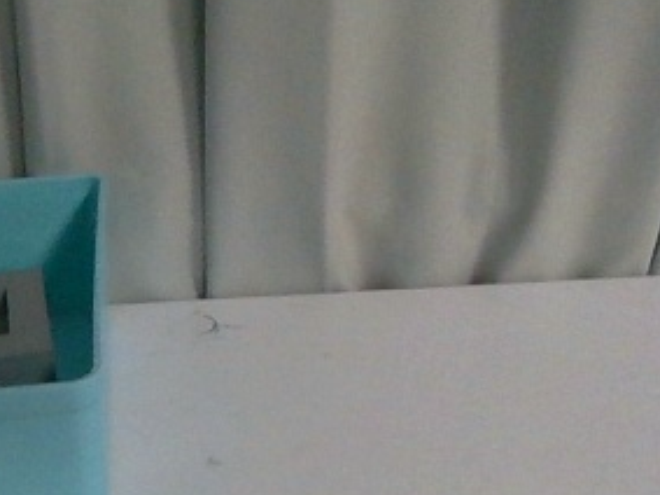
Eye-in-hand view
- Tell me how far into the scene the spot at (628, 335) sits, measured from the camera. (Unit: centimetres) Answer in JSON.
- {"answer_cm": 62.9}
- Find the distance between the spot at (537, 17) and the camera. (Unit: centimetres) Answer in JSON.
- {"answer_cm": 59.0}
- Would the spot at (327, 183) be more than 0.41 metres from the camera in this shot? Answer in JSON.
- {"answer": true}
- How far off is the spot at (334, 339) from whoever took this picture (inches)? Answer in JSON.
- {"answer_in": 24.2}
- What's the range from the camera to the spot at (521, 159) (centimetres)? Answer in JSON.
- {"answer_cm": 64.2}
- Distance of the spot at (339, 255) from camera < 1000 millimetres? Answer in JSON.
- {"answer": true}
